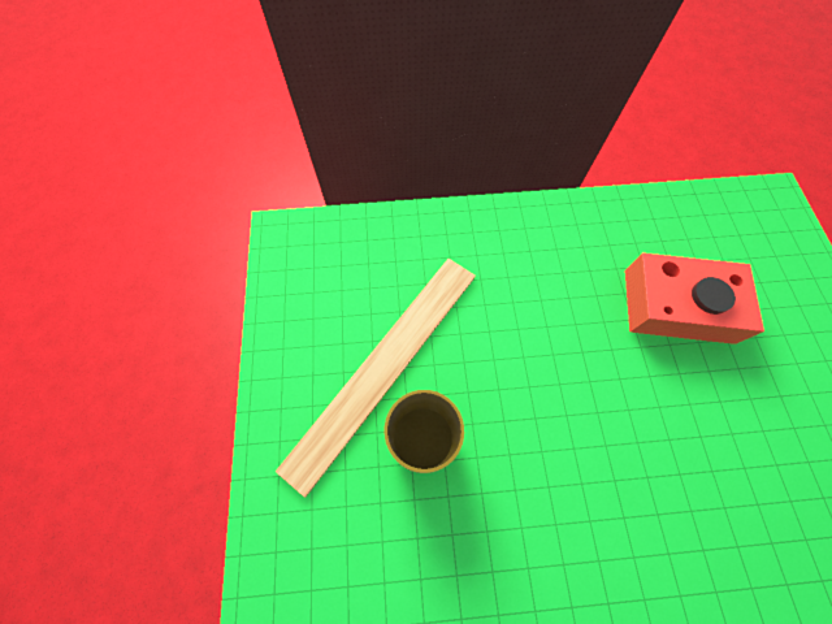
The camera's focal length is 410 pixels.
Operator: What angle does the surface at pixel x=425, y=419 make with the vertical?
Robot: Approx. 90°
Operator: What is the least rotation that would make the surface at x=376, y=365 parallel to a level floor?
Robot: Approx. 0°
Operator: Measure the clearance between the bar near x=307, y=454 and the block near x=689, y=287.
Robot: Approx. 154mm
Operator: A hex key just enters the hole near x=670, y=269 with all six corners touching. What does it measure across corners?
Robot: Approx. 17mm
